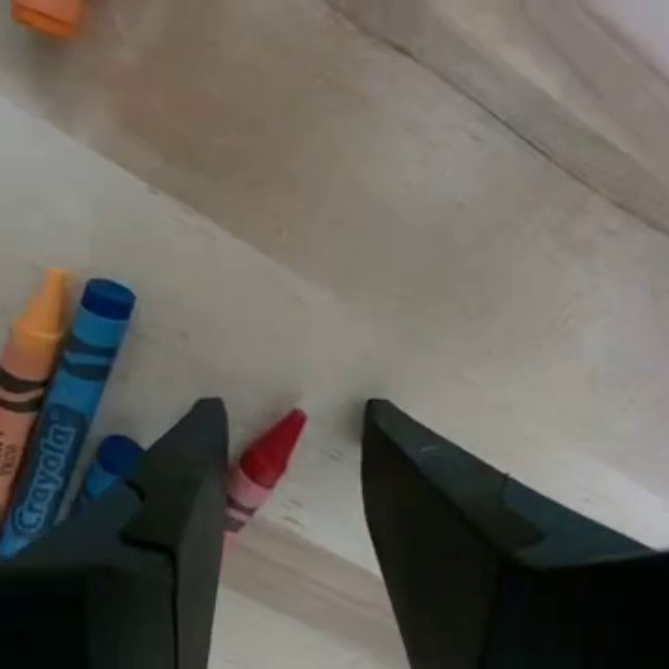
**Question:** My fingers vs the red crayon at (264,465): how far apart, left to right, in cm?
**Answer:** left by 0.9 centimeters

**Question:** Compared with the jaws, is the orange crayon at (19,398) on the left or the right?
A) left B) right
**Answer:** A

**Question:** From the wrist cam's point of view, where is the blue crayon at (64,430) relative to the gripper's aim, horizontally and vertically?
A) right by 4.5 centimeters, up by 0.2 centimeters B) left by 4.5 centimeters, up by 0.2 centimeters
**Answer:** B

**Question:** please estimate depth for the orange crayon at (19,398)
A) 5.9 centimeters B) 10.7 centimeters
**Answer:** B

